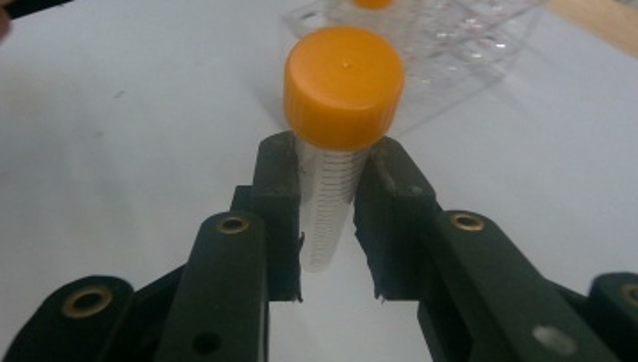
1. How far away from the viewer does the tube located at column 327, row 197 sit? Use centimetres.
I'd say 9.5 centimeters.
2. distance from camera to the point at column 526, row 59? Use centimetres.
Looks like 32.1 centimeters.
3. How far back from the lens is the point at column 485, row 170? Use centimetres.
26.2 centimeters or so.
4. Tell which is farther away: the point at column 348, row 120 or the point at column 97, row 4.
The point at column 97, row 4.
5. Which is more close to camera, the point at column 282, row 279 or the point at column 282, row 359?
The point at column 282, row 279 is closer.
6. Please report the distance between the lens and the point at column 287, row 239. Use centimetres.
Close to 7.9 centimeters.
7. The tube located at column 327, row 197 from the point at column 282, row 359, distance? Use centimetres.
They're about 13.6 centimeters apart.
